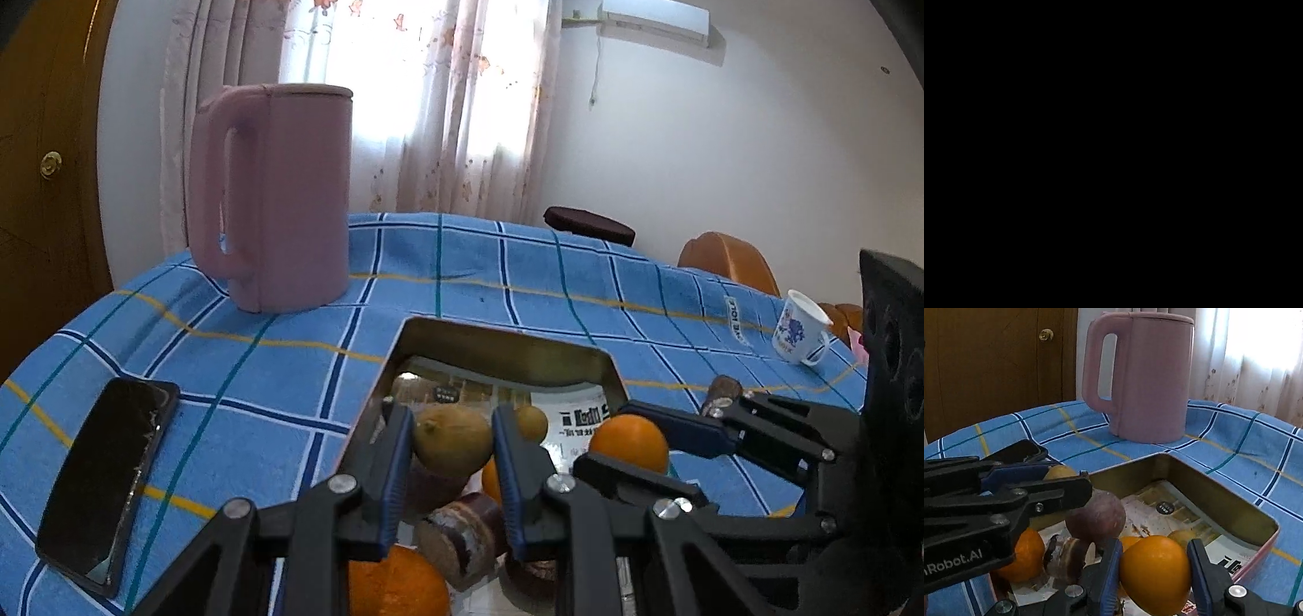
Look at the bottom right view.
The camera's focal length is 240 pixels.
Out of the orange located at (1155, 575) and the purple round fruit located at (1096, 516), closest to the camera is the orange.
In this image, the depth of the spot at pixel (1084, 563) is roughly 0.146 metres.
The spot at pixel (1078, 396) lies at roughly 1.053 metres from the camera.
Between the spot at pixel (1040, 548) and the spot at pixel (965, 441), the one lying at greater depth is the spot at pixel (965, 441).
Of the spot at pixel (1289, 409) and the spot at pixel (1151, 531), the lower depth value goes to the spot at pixel (1151, 531).
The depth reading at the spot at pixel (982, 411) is 0.924 metres.
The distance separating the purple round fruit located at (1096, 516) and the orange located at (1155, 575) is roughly 0.084 metres.
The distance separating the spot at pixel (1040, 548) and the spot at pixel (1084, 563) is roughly 0.040 metres.
